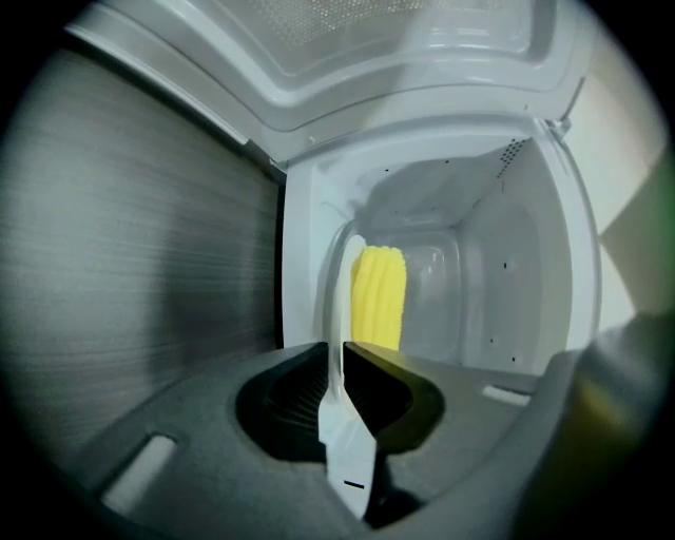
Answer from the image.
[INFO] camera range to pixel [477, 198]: 16.0 centimeters
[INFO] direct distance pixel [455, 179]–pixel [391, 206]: 10.5 centimeters
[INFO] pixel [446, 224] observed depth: 26.9 centimeters
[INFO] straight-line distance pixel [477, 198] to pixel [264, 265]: 26.4 centimeters
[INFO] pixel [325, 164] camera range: 11.9 centimeters
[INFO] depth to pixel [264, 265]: 13.1 centimeters
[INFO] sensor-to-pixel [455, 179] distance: 14.2 centimeters
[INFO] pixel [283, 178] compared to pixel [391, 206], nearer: Pixel [283, 178]
